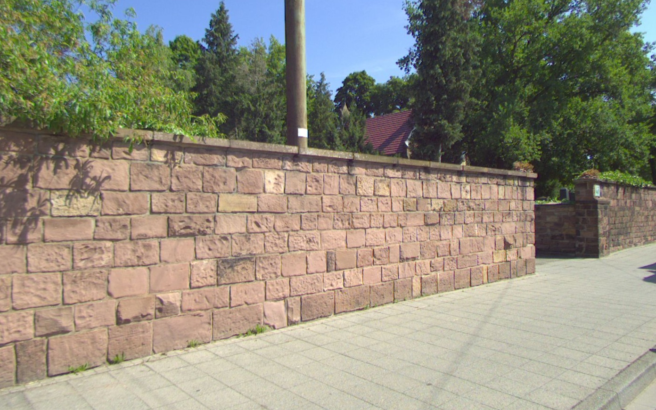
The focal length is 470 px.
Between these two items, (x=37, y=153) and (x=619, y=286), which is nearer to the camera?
(x=37, y=153)

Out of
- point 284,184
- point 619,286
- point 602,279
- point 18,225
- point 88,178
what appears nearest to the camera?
point 18,225

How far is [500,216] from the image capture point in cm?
863

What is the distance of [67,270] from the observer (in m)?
3.63

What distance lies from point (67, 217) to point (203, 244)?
4.10 feet

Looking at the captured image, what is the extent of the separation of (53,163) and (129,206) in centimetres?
68

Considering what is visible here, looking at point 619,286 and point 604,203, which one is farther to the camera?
point 604,203

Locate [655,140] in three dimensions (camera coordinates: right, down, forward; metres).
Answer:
(19.13, -3.64, 28.52)

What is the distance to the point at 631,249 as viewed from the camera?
14326 millimetres

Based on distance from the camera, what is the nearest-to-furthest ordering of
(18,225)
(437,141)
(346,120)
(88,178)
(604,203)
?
1. (18,225)
2. (88,178)
3. (604,203)
4. (437,141)
5. (346,120)

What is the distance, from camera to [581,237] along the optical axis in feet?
43.3

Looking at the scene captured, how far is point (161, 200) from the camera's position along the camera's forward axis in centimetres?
420

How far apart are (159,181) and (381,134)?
48.4 meters

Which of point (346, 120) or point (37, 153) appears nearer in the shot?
point (37, 153)

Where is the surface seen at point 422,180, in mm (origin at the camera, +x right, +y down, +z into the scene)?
(1369, -349, 6964)

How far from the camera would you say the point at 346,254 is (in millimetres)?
5839

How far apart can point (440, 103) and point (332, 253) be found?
538 inches

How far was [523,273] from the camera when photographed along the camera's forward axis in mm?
9134

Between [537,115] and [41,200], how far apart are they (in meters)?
31.3

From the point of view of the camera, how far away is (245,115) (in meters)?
24.6

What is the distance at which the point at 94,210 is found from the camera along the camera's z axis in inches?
149

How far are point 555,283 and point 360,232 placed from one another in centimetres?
417

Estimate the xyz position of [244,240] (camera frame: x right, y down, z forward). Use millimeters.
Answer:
(-864, 354, 4805)
